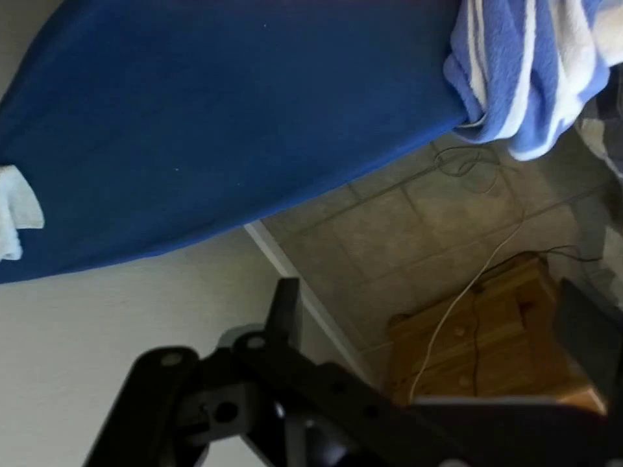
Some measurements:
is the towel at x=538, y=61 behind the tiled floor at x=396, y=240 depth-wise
Nope
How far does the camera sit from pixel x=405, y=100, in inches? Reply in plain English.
From where the picture was taken, pixel x=405, y=100 is about 22.2in away.
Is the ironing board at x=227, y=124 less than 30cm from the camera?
Nope
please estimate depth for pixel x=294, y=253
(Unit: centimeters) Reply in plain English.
Pixel x=294, y=253 has a depth from the camera of 188.3cm.
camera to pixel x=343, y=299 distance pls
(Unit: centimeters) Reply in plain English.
From where the picture was taken, pixel x=343, y=299 is about 196.1cm away.
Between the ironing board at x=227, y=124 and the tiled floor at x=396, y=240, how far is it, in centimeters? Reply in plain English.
The direct distance between the tiled floor at x=396, y=240 and the ironing board at x=227, y=124 works out to 123.9cm.
